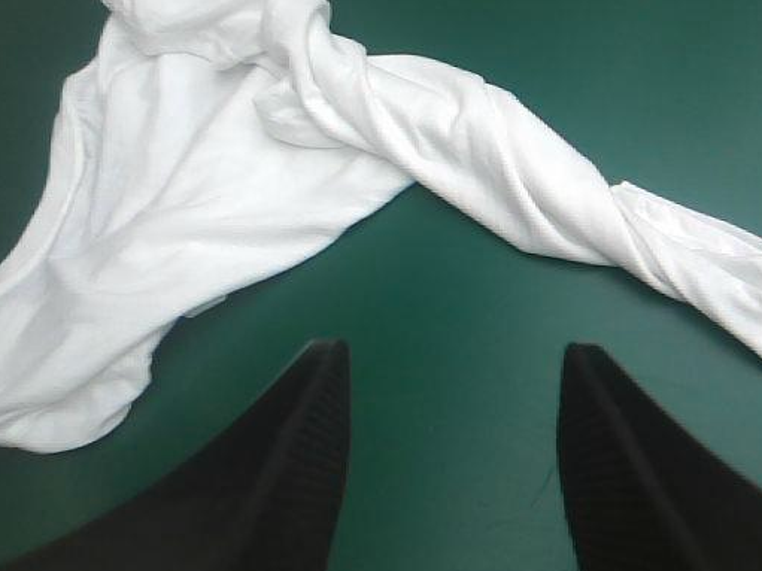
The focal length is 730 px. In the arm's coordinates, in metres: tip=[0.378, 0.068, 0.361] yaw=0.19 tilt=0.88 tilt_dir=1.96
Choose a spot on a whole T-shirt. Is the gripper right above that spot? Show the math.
Whole T-shirt: at (196, 176)
Going straight down, the gripper lands at: (575, 532)
Error right in the picture ~ -0.237 m
Error up in the picture ~ 0.219 m
Picture right, in the arm's axes = (cos(yaw), sin(yaw)) = (cos(0.19), sin(0.19)) = (0.982, 0.189)
Picture up, in the arm's axes = (-sin(yaw), cos(yaw)) = (-0.189, 0.982)
Move = error right * picture right + error up * picture up = -0.237 * (0.982, 0.189) + 0.219 * (-0.189, 0.982) = (-0.274, 0.170) m
Target = tip + move = (0.378, 0.068) + (-0.274, 0.170) = (0.104, 0.238) m
Length of the move = sqrt((-0.274)**2 + 0.170**2) = 0.322 m
Lined up (within 0.02 m)? 0.322 >= 0.02, so no
